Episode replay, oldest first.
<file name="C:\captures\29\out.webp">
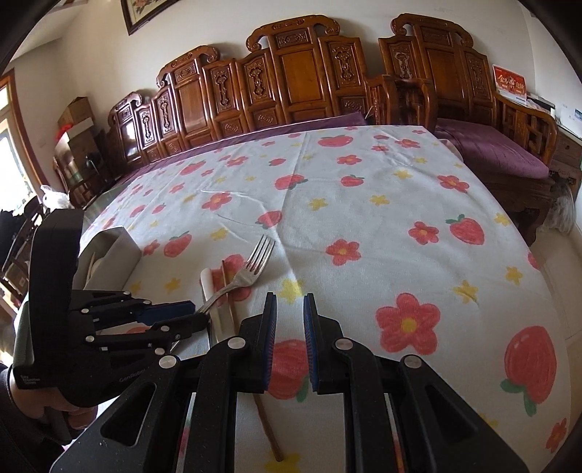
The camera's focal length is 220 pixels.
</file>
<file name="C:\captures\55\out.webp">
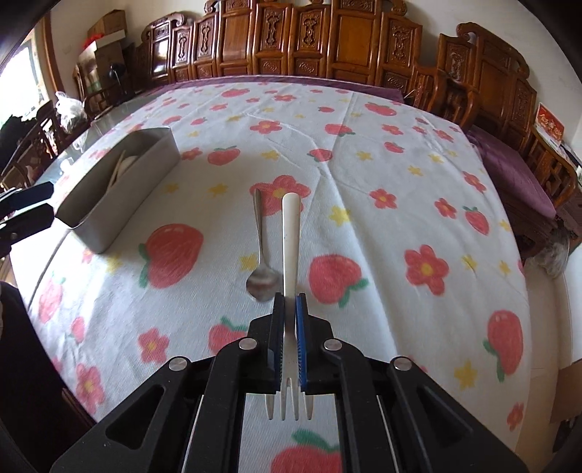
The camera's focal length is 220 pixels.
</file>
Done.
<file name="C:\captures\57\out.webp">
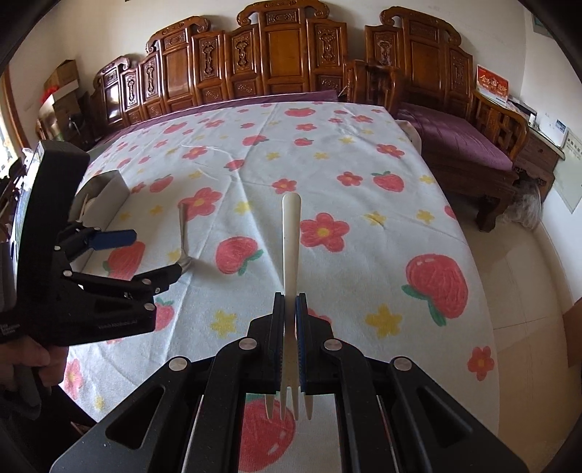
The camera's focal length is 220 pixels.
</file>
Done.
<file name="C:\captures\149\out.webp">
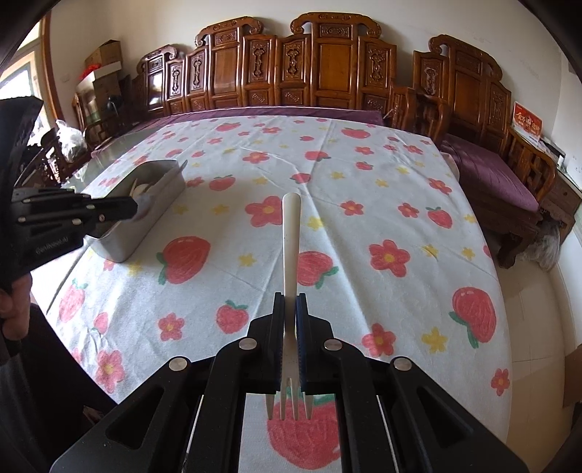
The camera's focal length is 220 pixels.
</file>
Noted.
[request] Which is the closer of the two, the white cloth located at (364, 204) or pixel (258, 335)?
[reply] pixel (258, 335)
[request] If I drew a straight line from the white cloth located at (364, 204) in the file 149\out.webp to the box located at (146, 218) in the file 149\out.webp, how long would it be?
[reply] about 13.6 inches
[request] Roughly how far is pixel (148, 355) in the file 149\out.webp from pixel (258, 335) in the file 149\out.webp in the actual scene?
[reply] about 7.4 inches
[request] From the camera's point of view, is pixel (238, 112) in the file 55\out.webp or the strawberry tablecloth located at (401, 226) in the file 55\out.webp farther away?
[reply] pixel (238, 112) in the file 55\out.webp
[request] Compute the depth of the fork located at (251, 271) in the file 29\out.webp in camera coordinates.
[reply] about 9.1 inches
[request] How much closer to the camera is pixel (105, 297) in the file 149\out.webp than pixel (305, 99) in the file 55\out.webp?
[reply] 8.4 inches
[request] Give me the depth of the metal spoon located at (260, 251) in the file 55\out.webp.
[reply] about 8.3 inches
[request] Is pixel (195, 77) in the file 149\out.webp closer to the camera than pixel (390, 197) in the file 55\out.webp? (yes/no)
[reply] no
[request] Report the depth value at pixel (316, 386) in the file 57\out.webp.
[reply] about 2.6 inches
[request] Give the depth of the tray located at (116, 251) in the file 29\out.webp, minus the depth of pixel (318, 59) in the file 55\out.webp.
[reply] -25.4 inches
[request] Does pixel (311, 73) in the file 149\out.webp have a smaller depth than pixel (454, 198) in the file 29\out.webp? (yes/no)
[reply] no
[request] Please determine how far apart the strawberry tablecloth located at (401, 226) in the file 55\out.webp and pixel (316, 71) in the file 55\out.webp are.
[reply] about 46.8 inches
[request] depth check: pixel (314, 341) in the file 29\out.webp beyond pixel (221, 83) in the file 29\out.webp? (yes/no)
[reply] no
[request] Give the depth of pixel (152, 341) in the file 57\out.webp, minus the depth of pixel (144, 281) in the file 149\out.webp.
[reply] -2.9 inches
